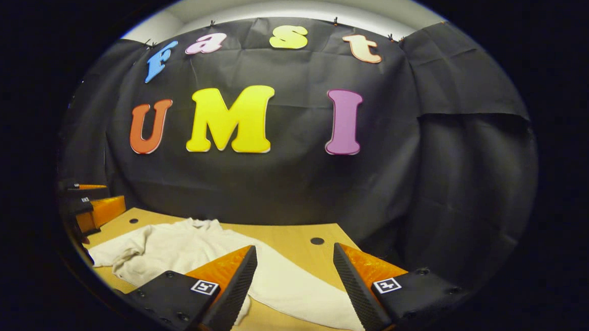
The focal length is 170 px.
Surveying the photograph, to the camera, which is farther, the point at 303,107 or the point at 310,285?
the point at 303,107

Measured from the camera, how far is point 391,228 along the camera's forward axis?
638mm

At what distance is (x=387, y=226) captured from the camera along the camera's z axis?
0.64 m

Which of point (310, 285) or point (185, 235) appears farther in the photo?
point (185, 235)

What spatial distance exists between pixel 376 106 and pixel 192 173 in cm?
85.9

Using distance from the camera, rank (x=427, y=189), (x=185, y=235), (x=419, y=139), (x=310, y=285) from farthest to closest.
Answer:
(x=419, y=139) > (x=427, y=189) > (x=185, y=235) > (x=310, y=285)

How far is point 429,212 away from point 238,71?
41.52 inches

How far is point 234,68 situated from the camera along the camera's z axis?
55.9 centimetres

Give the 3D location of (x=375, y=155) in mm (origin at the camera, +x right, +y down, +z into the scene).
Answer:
(352, -51, 644)

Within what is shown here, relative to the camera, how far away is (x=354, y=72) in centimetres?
59.5

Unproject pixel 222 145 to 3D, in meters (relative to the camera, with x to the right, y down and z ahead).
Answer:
(-0.276, -0.092, 0.582)

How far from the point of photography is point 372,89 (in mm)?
605

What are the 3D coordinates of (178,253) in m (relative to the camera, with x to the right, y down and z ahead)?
(-0.369, 0.308, 0.340)

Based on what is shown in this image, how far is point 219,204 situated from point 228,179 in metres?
0.14

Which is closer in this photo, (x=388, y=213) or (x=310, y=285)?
(x=310, y=285)

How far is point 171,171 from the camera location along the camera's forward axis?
57.3 centimetres

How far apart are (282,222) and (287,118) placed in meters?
0.49

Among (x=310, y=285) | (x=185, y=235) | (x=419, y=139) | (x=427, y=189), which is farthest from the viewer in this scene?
(x=419, y=139)

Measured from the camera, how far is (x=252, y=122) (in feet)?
1.90

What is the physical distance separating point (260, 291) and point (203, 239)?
1.072ft

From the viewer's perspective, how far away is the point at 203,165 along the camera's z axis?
58.7cm

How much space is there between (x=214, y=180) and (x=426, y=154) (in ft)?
3.04

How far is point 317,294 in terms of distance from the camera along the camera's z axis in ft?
0.87
